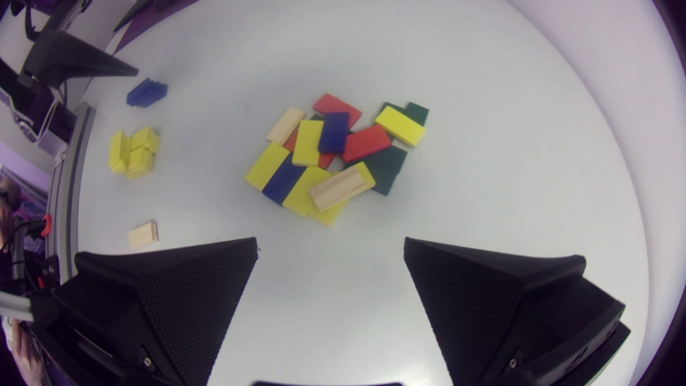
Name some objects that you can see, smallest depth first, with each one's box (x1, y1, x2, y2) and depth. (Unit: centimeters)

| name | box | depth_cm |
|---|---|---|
| natural wooden block | [310, 162, 376, 212] | 18.4 |
| natural wooden block | [128, 221, 159, 250] | 18.5 |
| yellow block | [282, 167, 331, 217] | 19.1 |
| dark green block | [344, 160, 397, 196] | 19.4 |
| blue block | [318, 113, 349, 154] | 19.9 |
| red block | [342, 125, 391, 163] | 19.9 |
| yellow block | [292, 120, 324, 166] | 19.9 |
| blue block | [262, 153, 307, 205] | 19.9 |
| yellow block | [126, 147, 153, 180] | 20.0 |
| yellow block | [375, 106, 426, 146] | 20.0 |
| red block | [318, 153, 336, 169] | 20.1 |
| yellow block | [244, 142, 290, 191] | 20.3 |
| yellow block | [131, 127, 159, 154] | 20.8 |
| dark green block | [404, 102, 429, 126] | 21.3 |
| natural wooden block | [267, 107, 305, 146] | 22.0 |
| red block | [313, 93, 362, 129] | 22.3 |
| blue block | [126, 78, 168, 108] | 23.9 |

